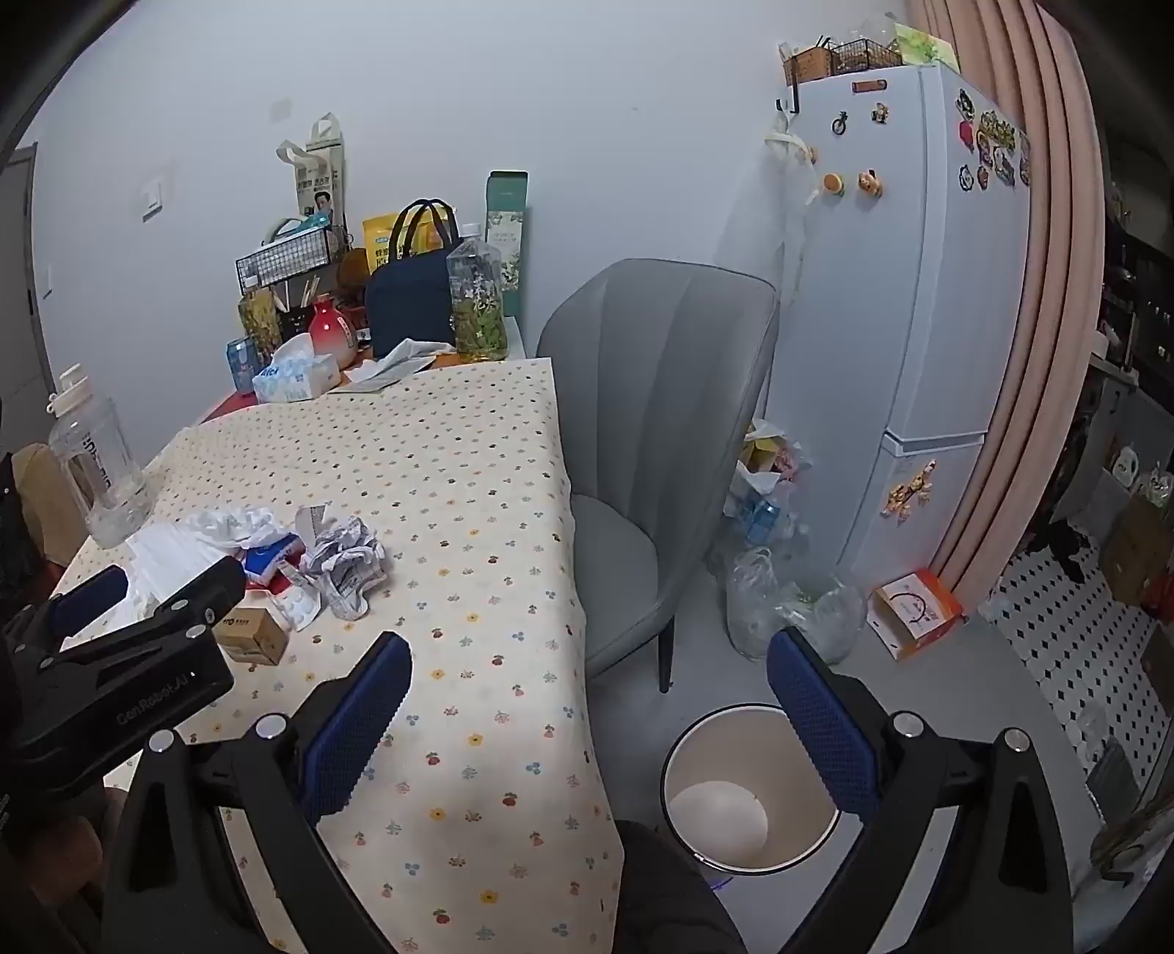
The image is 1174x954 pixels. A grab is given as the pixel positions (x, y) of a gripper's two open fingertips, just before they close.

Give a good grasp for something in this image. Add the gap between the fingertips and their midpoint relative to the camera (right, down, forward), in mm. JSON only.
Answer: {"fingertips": [[305, 600], [372, 525]], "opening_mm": 82, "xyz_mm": [-174, 40, 283]}

